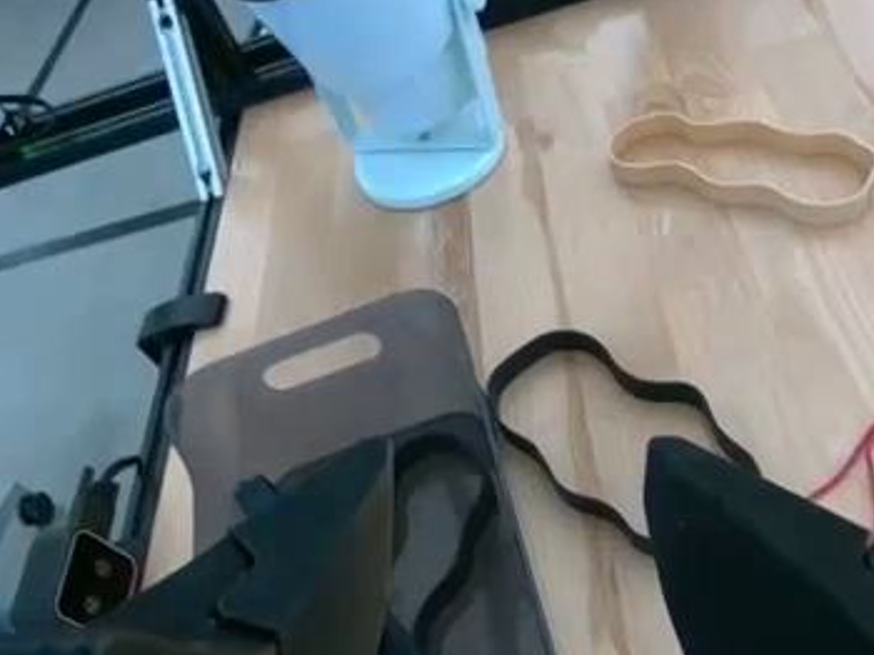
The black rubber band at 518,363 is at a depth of 40.7 cm.
